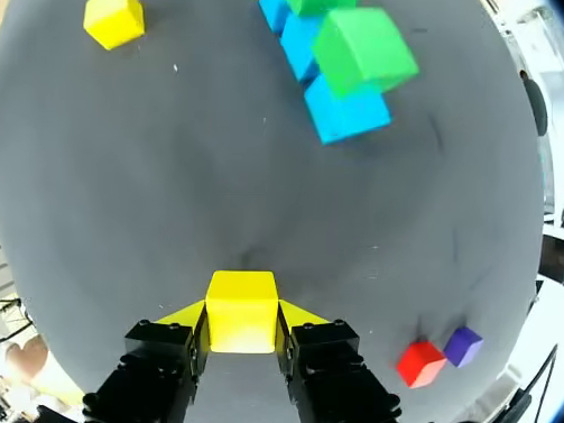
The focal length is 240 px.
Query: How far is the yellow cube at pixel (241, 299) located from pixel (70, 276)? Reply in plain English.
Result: Straight line: 13.6 centimeters.
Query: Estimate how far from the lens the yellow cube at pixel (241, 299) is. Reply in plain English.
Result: Roughly 9.2 centimeters.
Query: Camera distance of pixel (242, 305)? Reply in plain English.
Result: 9.0 centimeters or so.
